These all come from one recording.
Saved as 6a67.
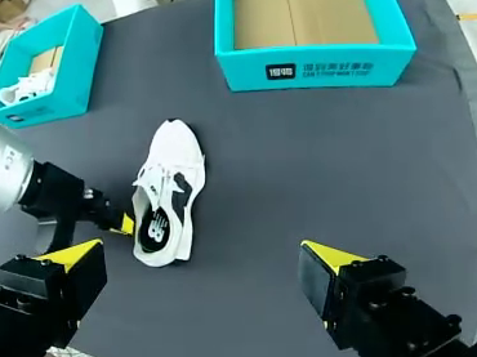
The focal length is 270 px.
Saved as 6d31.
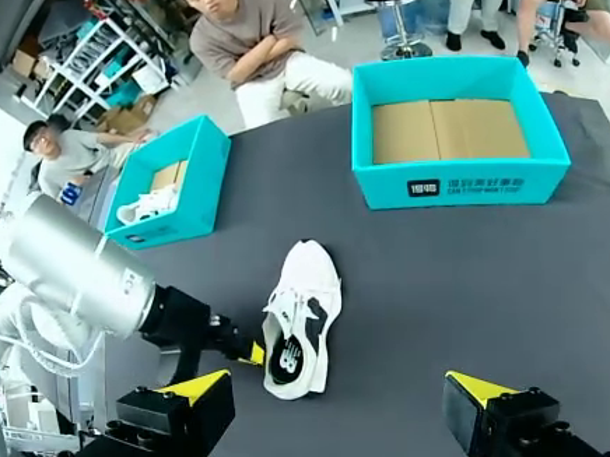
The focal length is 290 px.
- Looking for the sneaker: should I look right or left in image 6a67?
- Left
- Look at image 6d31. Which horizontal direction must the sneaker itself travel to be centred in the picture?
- Right
